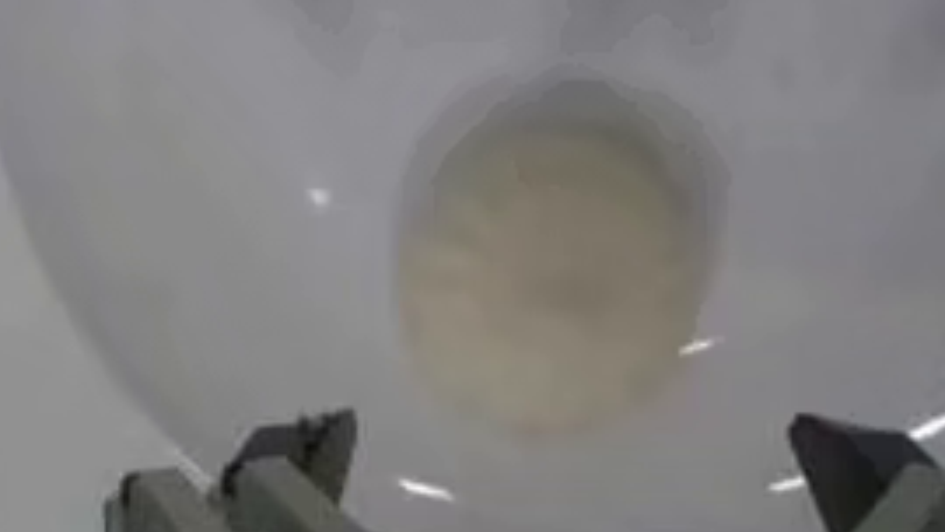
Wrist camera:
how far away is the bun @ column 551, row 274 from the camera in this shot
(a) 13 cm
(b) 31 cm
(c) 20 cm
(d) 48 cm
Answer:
(b)
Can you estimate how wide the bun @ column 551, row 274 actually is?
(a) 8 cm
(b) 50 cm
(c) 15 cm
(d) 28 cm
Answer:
(a)
